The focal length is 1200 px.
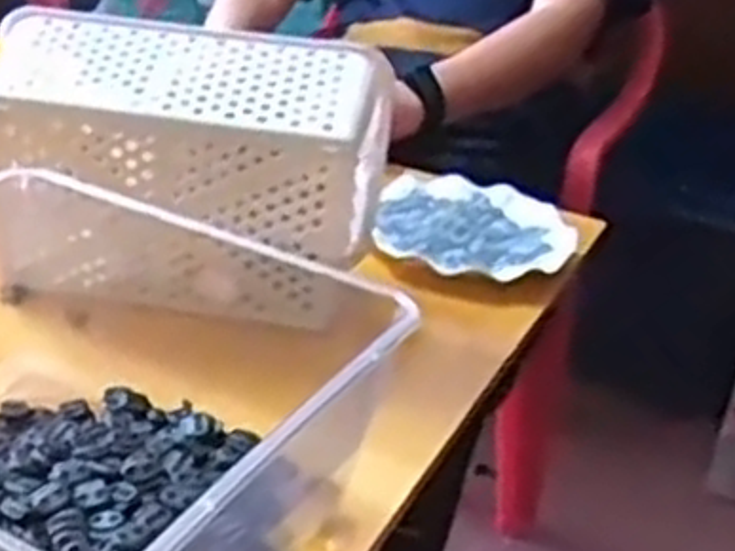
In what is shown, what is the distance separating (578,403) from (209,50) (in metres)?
0.968

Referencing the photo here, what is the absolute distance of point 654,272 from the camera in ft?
6.434

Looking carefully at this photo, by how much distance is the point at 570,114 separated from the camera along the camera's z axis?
59.13 inches

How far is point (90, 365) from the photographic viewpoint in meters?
0.859

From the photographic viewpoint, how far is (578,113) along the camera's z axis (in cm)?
150.4

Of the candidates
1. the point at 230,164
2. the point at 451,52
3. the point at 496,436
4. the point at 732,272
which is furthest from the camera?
the point at 732,272

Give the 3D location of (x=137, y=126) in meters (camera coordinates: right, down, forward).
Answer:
(-0.160, -0.104, 0.824)

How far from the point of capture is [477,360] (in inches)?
35.73

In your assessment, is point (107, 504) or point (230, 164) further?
point (230, 164)

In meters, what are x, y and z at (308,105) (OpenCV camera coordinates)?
(-0.042, -0.119, 0.841)

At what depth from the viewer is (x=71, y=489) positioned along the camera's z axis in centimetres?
67.1

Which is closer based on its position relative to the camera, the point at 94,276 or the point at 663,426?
the point at 94,276

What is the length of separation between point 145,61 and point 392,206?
0.300 m

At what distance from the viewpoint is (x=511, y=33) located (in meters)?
1.400

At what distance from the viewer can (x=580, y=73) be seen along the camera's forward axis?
4.911 ft

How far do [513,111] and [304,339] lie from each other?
638 mm

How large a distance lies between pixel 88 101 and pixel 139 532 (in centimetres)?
32.1

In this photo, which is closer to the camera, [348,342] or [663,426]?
[348,342]

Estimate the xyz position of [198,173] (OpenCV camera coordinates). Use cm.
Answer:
(-12.0, -7.2, 84.6)

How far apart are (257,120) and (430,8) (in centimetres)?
72.5

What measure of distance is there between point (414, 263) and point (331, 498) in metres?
0.317

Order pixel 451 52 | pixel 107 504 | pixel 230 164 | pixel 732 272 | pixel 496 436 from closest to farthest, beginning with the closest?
pixel 107 504 < pixel 230 164 < pixel 451 52 < pixel 496 436 < pixel 732 272

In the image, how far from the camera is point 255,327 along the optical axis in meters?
0.912
